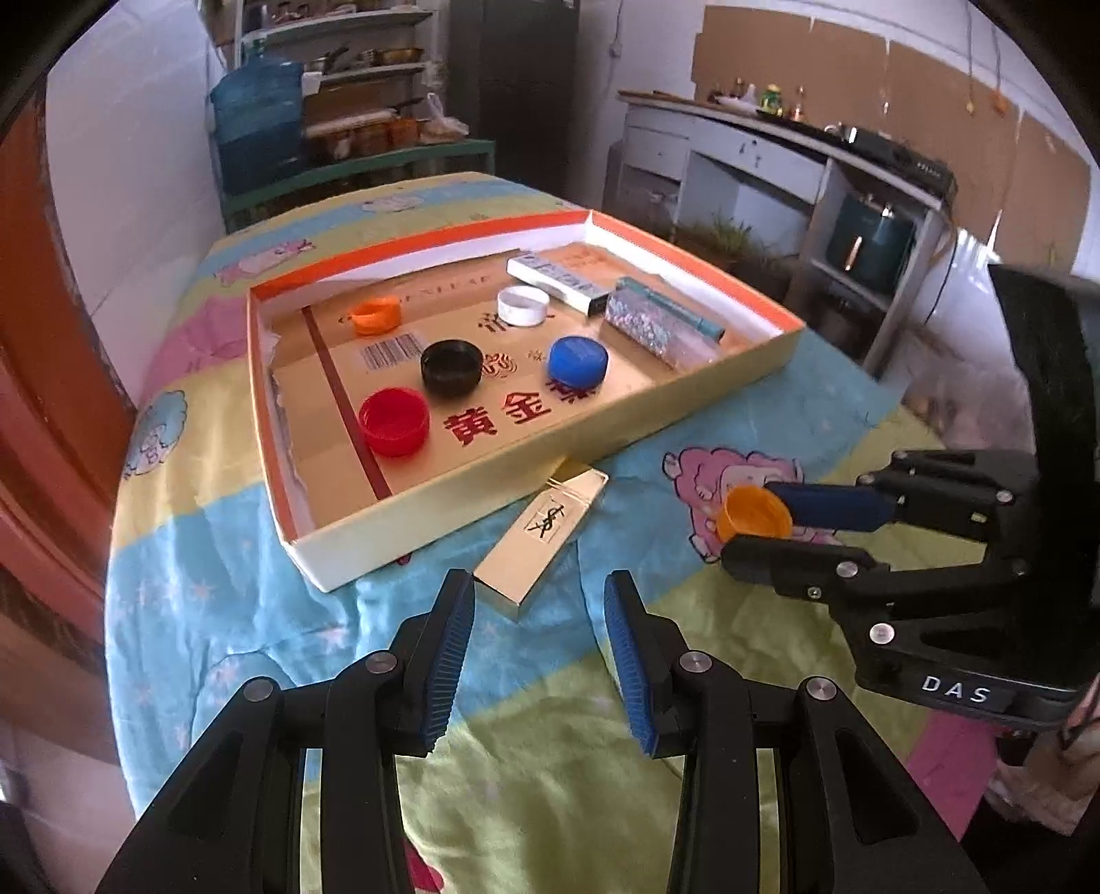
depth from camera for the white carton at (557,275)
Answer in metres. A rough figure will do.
0.26 m
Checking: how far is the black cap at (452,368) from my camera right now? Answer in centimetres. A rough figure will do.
19 cm
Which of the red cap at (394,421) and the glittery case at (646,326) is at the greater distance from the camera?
The glittery case
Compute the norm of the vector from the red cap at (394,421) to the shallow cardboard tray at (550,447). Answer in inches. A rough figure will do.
3 in
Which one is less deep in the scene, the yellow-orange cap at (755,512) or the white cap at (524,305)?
The yellow-orange cap
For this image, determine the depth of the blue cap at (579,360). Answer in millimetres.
203 mm
